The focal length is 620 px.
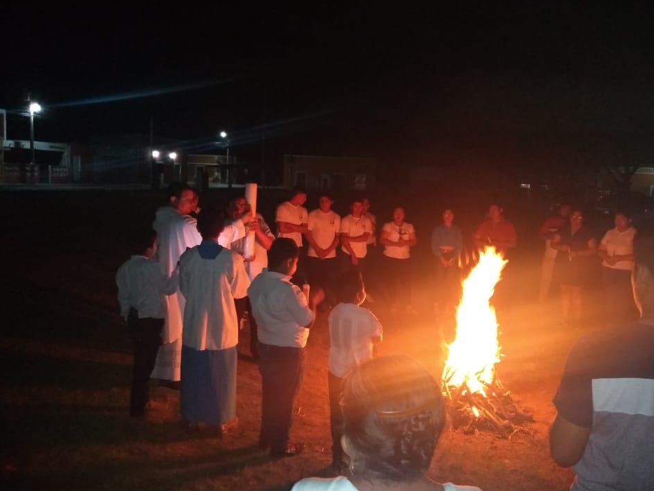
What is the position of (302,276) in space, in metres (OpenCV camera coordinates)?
(-0.29, 0.37, 7.40)

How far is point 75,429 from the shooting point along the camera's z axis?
5865 mm

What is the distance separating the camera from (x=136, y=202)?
25.5 meters

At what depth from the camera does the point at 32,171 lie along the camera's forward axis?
1660 inches

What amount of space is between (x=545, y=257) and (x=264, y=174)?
29.4 meters

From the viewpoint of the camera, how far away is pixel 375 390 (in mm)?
1819

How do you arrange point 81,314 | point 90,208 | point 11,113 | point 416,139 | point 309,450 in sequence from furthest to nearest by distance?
point 11,113
point 416,139
point 90,208
point 81,314
point 309,450

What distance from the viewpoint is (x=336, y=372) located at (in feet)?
16.6

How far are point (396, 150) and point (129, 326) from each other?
39374 mm

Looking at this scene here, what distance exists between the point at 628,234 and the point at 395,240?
3.80 meters

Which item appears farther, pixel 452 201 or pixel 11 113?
pixel 11 113

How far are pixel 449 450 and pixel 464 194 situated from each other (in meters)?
29.8

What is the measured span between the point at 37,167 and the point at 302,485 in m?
49.3

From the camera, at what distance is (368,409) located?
1812 millimetres

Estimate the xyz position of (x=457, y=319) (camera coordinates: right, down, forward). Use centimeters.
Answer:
(151, 85, 712)

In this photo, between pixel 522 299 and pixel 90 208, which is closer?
pixel 522 299

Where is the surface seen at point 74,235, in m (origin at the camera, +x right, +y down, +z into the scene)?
(-6.81, -0.27, 16.83)

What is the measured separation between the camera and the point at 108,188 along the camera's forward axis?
3701 cm

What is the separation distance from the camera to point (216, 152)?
66.7m

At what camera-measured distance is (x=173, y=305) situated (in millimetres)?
6267

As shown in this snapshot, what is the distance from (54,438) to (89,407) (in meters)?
0.74

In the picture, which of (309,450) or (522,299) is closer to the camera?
(309,450)

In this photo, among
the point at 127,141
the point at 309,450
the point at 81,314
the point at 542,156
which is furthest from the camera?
the point at 127,141
